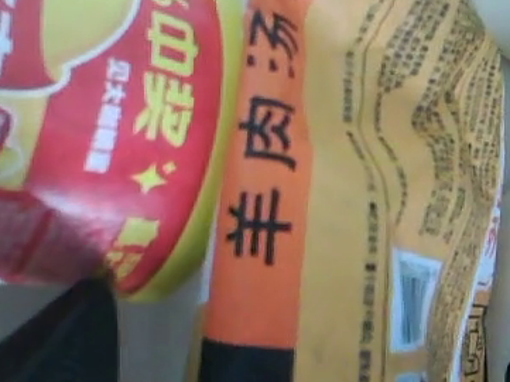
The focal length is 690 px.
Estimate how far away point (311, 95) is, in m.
0.118
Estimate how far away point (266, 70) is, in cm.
11.4
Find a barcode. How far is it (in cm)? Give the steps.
Location: (406, 328)
Edges: (406, 350), (418, 255)
Size in pixels = √((418 - 406)² + (350 - 255)²) = 96 px
Real size ≈ 1.7 cm
Depth = focal length · real size / size in pixels = 690 · 1.7 / 96 = 12.2 cm
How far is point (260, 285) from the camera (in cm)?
10.8
